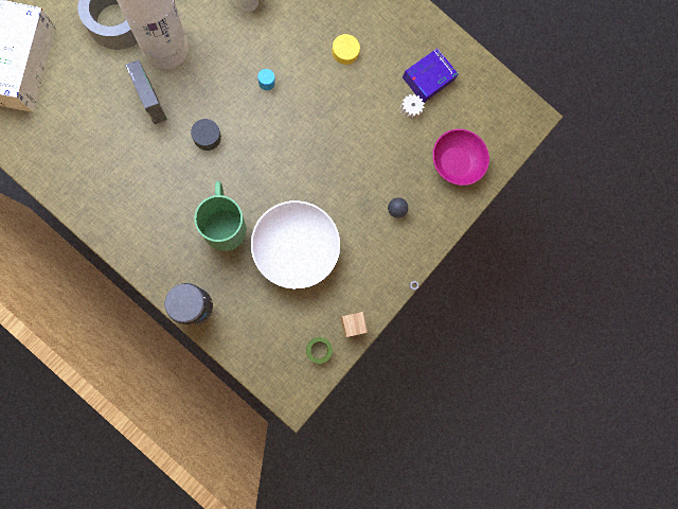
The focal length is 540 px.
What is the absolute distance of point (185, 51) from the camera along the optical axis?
1.041 meters

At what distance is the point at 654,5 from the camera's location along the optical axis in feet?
6.642

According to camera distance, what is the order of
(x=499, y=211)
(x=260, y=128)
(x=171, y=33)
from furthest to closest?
(x=499, y=211), (x=260, y=128), (x=171, y=33)

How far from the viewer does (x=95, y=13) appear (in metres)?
1.035

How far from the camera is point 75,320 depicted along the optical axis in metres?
0.967

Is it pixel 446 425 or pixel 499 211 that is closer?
pixel 446 425

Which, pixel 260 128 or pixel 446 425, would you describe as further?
pixel 446 425

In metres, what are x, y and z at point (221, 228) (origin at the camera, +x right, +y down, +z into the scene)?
(-0.220, -0.049, 1.009)

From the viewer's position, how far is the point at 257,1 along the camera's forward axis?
107.0 cm

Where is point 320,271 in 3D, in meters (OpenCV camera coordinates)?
(-0.034, 0.032, 0.993)

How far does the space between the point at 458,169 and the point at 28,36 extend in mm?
832

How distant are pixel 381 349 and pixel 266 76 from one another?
3.231 ft

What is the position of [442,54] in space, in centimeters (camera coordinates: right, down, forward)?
(20.8, -40.1, 108.1)

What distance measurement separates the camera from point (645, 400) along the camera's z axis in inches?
70.67

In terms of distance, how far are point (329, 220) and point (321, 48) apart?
370 millimetres

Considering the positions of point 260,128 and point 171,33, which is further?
point 260,128

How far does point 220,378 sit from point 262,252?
0.803 m

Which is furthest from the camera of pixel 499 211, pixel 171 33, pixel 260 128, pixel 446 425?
pixel 499 211

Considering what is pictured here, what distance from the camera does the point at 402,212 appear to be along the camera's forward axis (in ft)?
3.343

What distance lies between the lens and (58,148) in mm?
1003

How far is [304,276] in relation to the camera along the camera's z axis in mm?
1000

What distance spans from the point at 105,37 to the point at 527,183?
1.396 metres

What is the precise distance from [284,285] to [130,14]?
0.513m
